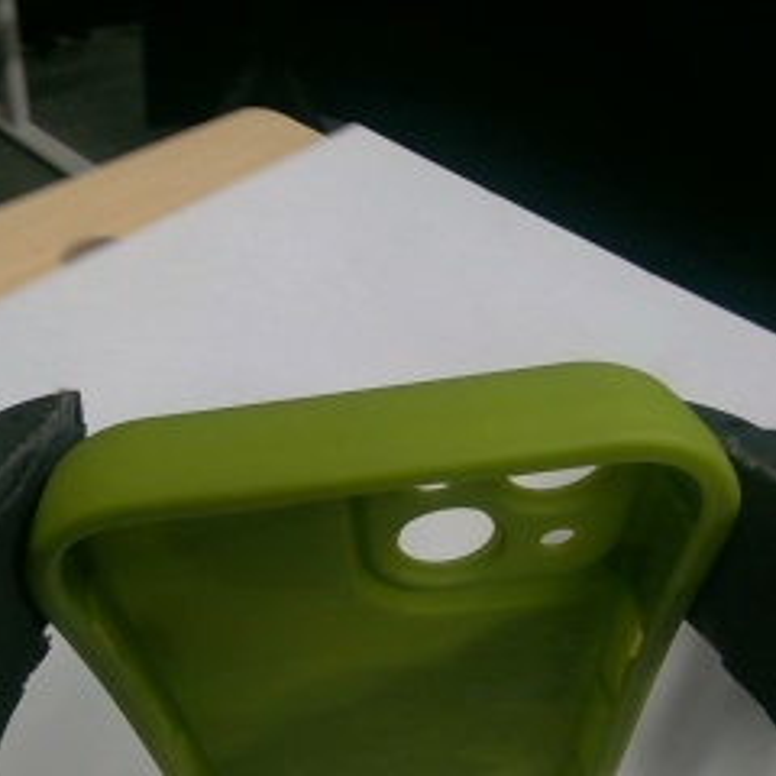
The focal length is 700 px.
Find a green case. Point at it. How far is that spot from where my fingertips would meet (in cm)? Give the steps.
Where the fingertips would meet: at (361, 427), depth ≈ 11.2 cm
Green case: at (299, 648), depth ≈ 9.7 cm
Forward = object depth − fingertip depth = 9.7 − 11.2 = -1.5 cm
Right of the fingertips ≈ -1.0 cm
Down from the fingertips ≈ 3.0 cm
Straight-line distance = √(forward² + right² + down²) = √((-1.5)² + (-1.0)² + 3.0²) = 3.5 cm
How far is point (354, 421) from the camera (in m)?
0.074
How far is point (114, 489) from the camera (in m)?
0.072
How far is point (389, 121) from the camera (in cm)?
141.8
